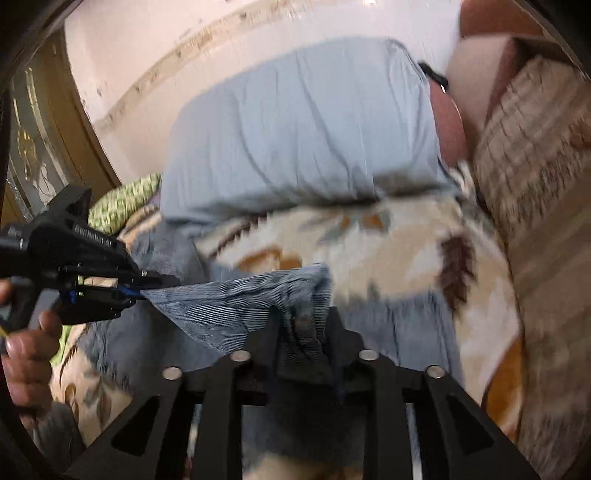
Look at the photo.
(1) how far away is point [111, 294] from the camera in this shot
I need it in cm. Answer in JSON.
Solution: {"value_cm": 13.1}
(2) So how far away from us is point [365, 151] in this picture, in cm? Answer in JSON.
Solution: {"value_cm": 30.9}
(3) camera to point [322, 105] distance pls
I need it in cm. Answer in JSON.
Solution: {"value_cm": 32.8}
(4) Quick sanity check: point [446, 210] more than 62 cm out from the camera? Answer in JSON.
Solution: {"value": false}
